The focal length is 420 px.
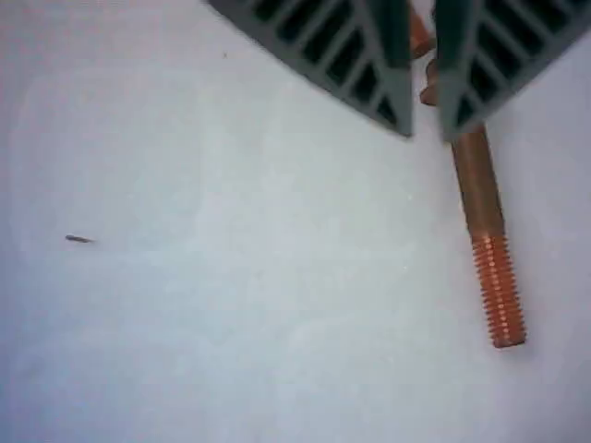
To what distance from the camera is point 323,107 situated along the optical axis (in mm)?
235

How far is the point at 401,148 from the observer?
23.8 cm

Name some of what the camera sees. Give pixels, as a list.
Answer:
- bolt (485, 221)

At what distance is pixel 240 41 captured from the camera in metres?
0.23
